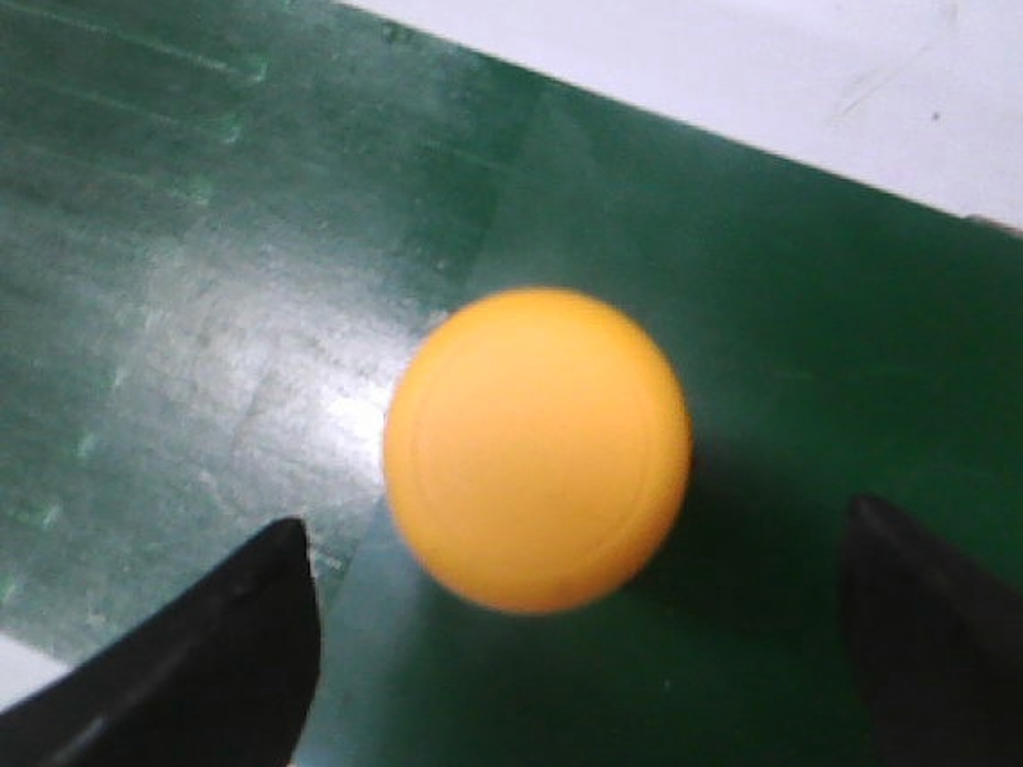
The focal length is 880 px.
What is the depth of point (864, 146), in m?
0.264
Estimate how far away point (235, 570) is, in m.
0.099
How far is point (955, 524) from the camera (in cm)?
17.6
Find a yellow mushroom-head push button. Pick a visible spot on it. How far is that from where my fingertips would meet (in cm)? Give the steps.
Where the fingertips would meet: pixel (590, 578), depth ~ 11.7 cm
Yellow mushroom-head push button: pixel (534, 438), depth ~ 10.1 cm
Forward = object depth - fingertip depth = 10.1 - 11.7 = -1.6 cm
Right of the fingertips ~ -0.7 cm
Down from the fingertips ~ -2.0 cm
Straight-line distance = sqrt(forward**2 + right**2 + down**2) = sqrt((-1.6)**2 + (-0.7)**2 + (-2.0)**2) = 2.7 cm
